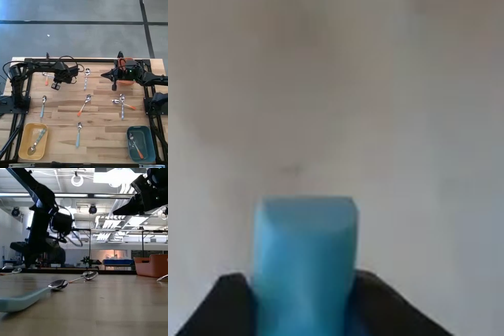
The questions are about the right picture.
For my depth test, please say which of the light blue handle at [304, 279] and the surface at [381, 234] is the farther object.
It would be the surface at [381, 234].

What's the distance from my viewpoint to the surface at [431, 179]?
10.3 centimetres or so.

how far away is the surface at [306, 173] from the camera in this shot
10.5 centimetres or so.

